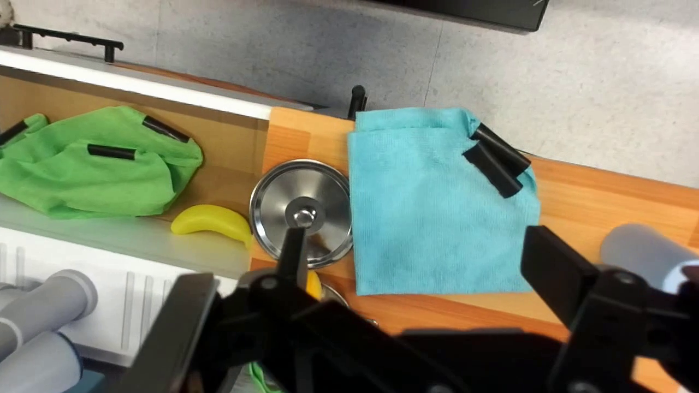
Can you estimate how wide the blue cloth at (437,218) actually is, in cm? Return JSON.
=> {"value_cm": 15.4}
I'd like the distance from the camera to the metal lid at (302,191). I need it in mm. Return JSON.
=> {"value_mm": 355}
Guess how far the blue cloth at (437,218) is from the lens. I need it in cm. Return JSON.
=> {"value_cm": 34.4}
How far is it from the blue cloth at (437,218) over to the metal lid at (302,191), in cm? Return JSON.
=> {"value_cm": 12.0}
